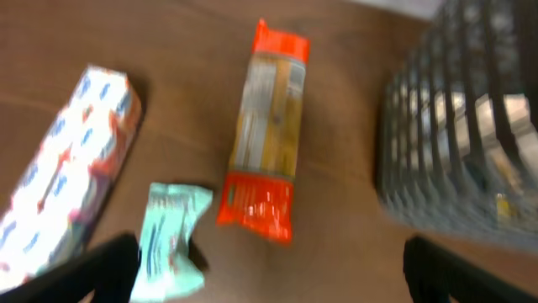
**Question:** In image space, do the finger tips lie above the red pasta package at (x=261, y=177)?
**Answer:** no

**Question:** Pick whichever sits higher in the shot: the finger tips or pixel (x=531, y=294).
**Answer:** the finger tips

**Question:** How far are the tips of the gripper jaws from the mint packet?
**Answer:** 21.9 cm

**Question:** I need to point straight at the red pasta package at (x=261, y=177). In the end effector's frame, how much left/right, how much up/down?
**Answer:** left 1.2 cm, down 10.3 cm

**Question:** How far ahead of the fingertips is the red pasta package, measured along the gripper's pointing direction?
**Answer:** 21.7 cm

